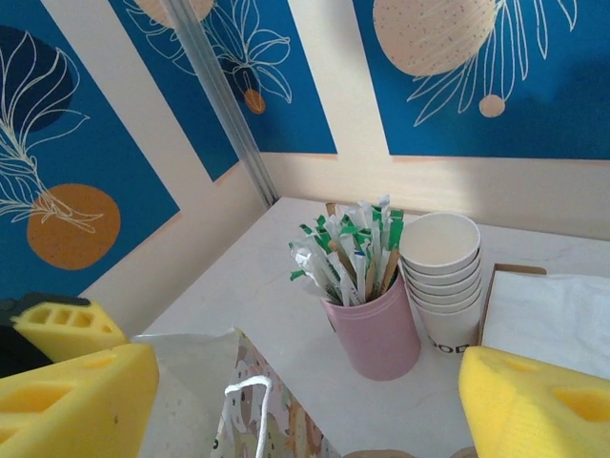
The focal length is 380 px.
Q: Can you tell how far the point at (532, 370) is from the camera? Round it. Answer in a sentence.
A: The camera is separated from the point at (532, 370) by 8 centimeters.
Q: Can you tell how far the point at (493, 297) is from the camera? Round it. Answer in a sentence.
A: The camera is separated from the point at (493, 297) by 49 centimeters.
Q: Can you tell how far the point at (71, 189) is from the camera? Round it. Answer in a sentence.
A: The camera is separated from the point at (71, 189) by 68 centimeters.
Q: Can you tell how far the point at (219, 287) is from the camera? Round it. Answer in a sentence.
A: The camera is separated from the point at (219, 287) by 79 centimeters.
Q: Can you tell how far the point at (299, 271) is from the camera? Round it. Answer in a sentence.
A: The camera is separated from the point at (299, 271) by 42 centimeters.
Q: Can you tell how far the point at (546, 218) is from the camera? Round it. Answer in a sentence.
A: The camera is separated from the point at (546, 218) by 61 centimeters.
